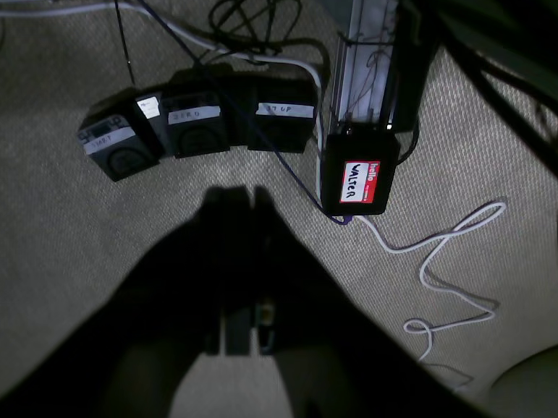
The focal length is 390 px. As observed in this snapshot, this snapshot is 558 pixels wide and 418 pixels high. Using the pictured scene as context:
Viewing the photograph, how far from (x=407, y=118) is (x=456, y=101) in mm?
141

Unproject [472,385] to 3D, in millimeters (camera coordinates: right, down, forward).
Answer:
(569, 525, 1222)

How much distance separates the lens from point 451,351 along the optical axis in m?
1.12

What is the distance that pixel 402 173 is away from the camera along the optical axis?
769mm

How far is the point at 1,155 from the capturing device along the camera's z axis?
64.8 cm

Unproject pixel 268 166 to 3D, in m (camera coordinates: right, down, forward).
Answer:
(-0.022, -0.076, 0.712)

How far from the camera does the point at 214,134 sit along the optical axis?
0.62m

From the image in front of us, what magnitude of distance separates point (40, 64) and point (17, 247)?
420mm

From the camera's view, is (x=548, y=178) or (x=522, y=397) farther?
(x=522, y=397)

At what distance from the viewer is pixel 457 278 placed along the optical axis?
3.097ft

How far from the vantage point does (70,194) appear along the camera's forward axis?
70.9cm

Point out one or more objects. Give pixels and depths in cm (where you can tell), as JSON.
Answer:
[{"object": "white cable", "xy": [424, 274]}, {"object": "red name tag", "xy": [360, 182], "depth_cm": 62.6}]

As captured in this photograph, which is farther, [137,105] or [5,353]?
[5,353]

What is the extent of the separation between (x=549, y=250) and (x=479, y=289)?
162 mm

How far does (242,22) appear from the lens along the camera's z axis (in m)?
0.56

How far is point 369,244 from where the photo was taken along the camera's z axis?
0.87 m

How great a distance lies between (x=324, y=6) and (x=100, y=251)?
0.63 metres

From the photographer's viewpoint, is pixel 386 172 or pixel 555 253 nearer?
pixel 386 172
